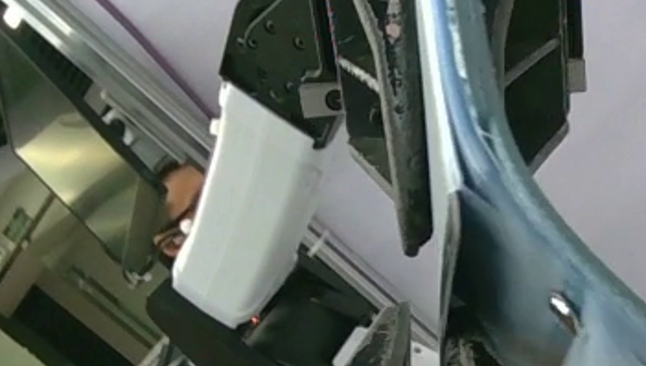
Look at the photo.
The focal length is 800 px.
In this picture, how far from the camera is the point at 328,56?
The camera is separated from the point at 328,56 by 232 mm.
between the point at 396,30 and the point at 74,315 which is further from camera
When the point at 396,30 and the point at 74,315 are compared by camera distance, the farther is the point at 74,315.
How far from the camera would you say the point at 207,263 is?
As far as I can tell, the point at 207,263 is 454 mm from the camera.
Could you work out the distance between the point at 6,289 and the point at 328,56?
The straight-line distance between the point at 6,289 and the point at 328,56 is 5357 mm.
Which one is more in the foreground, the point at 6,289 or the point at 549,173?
Checking the point at 6,289 against the point at 549,173, the one with less depth is the point at 549,173.
